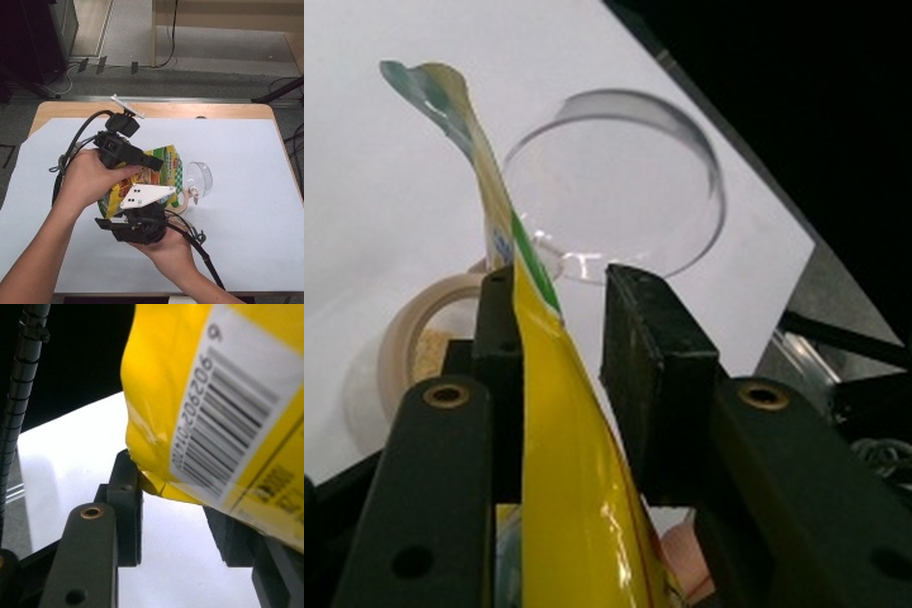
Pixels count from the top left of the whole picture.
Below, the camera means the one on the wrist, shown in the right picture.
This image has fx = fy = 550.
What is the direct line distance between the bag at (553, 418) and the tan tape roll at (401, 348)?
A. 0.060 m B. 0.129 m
B

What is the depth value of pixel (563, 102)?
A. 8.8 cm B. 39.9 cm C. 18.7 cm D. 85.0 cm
B

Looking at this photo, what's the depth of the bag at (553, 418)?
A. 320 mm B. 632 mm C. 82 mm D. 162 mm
C

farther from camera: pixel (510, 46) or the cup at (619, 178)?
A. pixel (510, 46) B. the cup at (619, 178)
A

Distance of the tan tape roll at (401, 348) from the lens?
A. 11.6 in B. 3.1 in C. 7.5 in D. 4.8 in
C

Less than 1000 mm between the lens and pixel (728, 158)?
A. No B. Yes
B

